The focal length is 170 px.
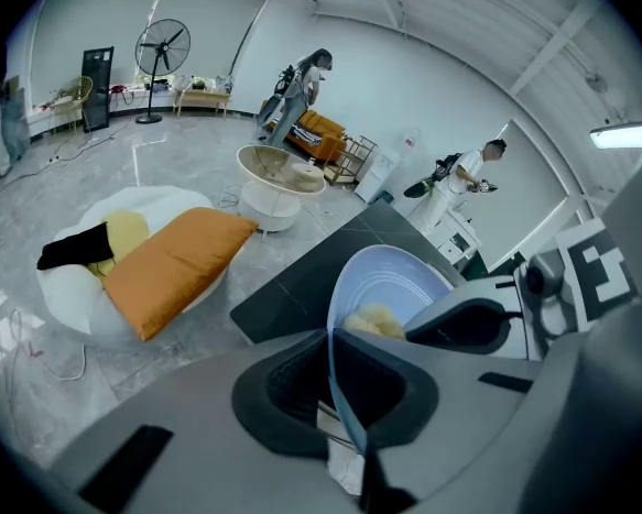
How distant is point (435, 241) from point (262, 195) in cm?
219.4

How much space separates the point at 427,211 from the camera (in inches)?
64.78

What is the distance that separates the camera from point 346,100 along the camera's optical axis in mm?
2099

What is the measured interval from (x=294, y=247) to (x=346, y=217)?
888 millimetres

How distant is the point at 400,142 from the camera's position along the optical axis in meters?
1.877

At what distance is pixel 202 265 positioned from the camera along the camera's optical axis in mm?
463

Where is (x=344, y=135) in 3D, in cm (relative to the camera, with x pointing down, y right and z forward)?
(-195.4, 36.9, 227.8)

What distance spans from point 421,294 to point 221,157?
1.996 m

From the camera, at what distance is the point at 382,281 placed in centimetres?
16.6

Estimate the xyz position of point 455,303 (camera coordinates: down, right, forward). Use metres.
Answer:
(0.036, 0.102, 0.104)

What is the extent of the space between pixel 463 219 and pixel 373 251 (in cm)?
273.8

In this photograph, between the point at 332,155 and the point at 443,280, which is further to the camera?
the point at 332,155

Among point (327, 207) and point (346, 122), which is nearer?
point (327, 207)

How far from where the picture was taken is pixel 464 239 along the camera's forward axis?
1770 mm

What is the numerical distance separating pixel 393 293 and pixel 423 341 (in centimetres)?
6.3

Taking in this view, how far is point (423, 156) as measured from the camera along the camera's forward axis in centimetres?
197.5

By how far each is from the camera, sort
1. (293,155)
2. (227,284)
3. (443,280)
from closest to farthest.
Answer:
(443,280), (227,284), (293,155)

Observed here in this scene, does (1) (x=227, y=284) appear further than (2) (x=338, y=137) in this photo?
No

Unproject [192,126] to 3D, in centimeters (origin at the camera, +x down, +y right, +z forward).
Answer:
(-173.3, -173.8, 150.5)

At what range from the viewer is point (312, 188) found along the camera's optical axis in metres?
0.890

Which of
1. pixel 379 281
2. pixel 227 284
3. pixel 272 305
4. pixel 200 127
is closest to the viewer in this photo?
pixel 272 305

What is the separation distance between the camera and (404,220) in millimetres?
411

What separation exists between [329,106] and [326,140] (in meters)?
1.005
